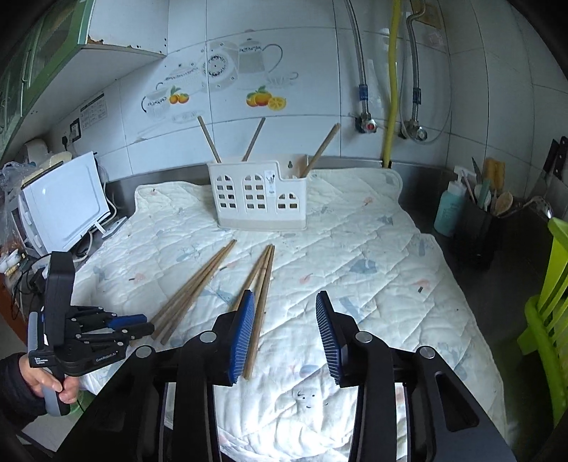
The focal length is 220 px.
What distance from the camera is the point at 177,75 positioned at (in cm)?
41.7

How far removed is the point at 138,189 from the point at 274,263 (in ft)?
1.781

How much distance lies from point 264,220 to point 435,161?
0.508 metres

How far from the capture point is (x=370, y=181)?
51.1 cm

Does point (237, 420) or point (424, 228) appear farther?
point (424, 228)

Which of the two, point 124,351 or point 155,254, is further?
point 155,254

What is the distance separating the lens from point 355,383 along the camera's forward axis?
0.209ft

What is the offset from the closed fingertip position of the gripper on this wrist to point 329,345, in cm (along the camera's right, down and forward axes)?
(1.9, 0.8, -4.5)

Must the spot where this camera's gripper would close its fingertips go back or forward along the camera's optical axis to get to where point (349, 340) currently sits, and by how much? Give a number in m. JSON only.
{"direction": "back", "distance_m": 0.052}

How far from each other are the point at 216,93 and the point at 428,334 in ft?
2.155

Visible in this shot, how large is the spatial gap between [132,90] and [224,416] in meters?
0.802

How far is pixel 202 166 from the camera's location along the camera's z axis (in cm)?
54.5

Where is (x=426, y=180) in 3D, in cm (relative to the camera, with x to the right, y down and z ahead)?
(39.5, -16.8, 49.1)

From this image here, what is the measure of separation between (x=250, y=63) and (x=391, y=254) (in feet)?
1.767

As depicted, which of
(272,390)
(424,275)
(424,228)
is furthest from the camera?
(424,228)

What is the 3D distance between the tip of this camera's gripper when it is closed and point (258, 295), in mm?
172

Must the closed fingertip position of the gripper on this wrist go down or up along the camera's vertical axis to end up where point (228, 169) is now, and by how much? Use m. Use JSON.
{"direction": "up", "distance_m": 0.173}

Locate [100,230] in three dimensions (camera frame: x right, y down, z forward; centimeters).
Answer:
(-56.3, -3.5, 50.1)

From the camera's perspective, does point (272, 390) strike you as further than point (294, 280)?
No

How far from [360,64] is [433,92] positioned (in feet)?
0.750

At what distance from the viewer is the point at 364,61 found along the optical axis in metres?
0.371

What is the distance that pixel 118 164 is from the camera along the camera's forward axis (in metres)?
0.573

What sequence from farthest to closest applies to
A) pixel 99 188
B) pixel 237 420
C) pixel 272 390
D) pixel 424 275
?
pixel 99 188 → pixel 424 275 → pixel 272 390 → pixel 237 420

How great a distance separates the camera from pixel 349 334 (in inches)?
3.19

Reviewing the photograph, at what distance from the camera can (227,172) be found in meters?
0.392

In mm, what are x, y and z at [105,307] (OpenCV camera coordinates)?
(-299, 111, 265)

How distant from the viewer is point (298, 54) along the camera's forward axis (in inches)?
15.10
